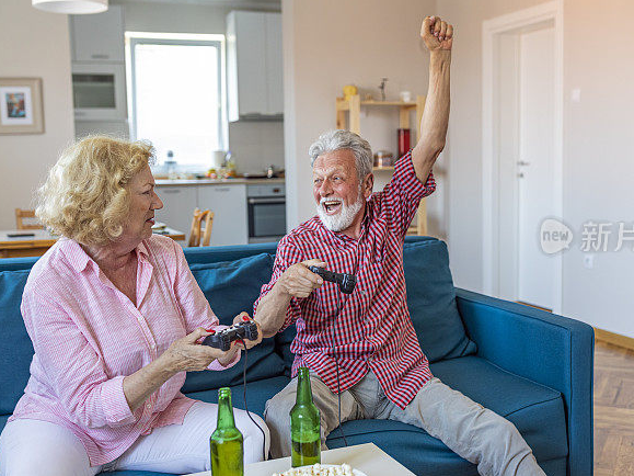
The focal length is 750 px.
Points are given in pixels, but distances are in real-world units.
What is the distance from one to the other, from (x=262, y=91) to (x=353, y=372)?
19.6ft

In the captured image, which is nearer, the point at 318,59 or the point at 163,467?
the point at 163,467

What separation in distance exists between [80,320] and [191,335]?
0.99 feet

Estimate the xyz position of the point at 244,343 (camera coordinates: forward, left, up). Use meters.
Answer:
(1.72, 0.17, -0.24)

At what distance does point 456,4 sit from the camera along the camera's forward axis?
241 inches

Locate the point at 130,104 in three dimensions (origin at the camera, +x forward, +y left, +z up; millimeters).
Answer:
(7986, 1966, 1407)

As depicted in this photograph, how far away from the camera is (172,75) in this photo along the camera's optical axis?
8123 millimetres

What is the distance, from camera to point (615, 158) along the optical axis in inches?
176

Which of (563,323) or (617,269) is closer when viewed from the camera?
(563,323)

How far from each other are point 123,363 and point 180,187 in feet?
18.4

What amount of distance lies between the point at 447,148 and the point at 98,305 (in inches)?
195

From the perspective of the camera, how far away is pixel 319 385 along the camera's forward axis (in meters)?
2.07

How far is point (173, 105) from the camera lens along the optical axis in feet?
26.8

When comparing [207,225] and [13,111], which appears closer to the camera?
[207,225]

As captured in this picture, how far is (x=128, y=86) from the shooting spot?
799cm

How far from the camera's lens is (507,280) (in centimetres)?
592

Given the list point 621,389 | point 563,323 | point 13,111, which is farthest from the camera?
point 13,111

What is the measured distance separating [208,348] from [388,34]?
5.17 meters

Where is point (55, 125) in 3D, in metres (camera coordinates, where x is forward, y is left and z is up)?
(5.67, 1.96, 0.84)

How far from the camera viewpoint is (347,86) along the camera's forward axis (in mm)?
6125

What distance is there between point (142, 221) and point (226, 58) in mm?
6616

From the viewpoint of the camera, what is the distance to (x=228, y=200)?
742 centimetres

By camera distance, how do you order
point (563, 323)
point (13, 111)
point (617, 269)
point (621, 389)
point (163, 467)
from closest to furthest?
1. point (163, 467)
2. point (563, 323)
3. point (621, 389)
4. point (617, 269)
5. point (13, 111)
